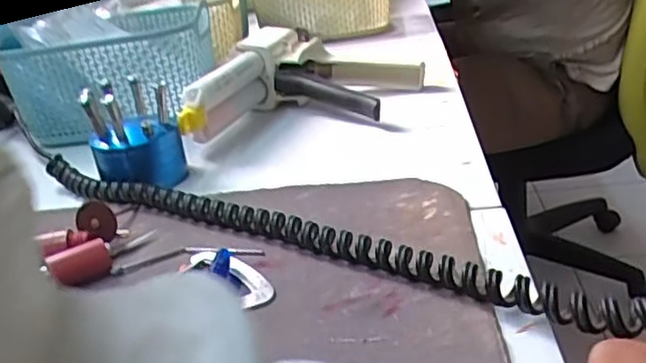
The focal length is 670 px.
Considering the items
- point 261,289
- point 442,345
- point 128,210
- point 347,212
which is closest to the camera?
point 442,345

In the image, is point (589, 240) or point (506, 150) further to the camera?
point (589, 240)

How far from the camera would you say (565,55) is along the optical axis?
1190 millimetres

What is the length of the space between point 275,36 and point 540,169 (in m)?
0.822

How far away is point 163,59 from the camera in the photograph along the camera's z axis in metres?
0.512

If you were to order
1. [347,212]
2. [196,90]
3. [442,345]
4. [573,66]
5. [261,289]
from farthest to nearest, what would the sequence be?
[573,66] > [196,90] > [347,212] > [261,289] > [442,345]

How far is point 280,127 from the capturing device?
552 millimetres

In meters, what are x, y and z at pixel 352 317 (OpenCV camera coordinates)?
(0.013, 0.058, 0.283)

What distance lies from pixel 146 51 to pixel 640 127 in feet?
3.156

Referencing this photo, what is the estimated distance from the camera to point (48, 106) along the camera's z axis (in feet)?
1.735

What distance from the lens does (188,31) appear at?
0.514 m

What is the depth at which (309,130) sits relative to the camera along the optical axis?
54.3 cm

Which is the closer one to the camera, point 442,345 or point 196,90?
point 442,345

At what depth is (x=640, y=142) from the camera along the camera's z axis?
119.1 cm

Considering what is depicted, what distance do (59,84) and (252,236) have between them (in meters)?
0.253

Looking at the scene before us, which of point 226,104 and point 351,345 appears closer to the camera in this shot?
point 351,345

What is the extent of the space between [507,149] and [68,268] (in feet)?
3.329

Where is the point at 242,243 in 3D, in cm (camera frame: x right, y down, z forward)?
(-4.3, 3.3, 35.7)

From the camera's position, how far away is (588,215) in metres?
1.675

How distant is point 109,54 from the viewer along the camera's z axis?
1.665 feet

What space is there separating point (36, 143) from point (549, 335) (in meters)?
0.436

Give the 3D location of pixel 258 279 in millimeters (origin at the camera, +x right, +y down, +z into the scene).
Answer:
(-30, 46, 317)

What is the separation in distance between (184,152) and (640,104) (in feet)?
3.134
